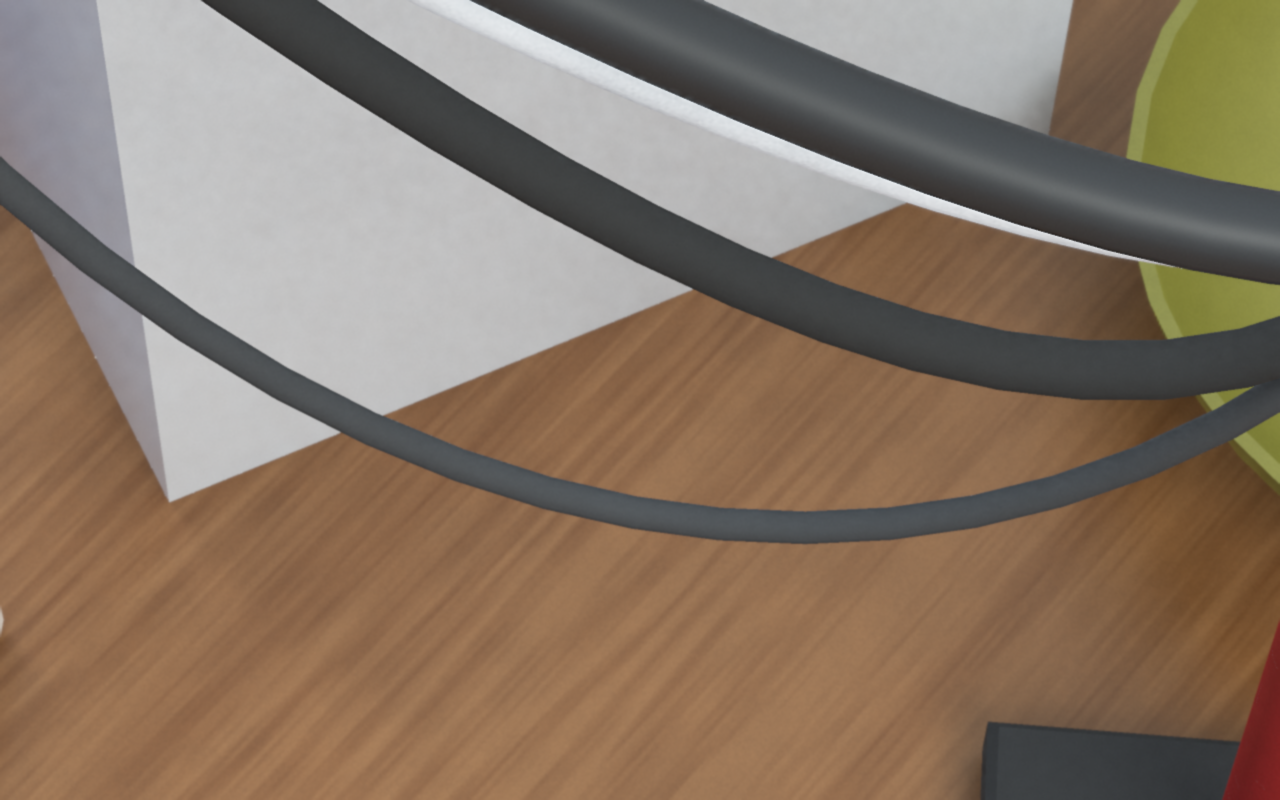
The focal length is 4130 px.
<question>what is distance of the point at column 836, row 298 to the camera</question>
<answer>23.6 inches.</answer>
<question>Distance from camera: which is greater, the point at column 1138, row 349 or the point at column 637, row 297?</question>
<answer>The point at column 637, row 297.</answer>
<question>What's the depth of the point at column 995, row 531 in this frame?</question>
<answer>32.2 inches.</answer>
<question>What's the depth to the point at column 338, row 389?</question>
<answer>32.0 inches.</answer>
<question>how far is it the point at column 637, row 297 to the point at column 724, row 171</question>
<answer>1.5 inches.</answer>
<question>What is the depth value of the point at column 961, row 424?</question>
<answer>32.8 inches.</answer>
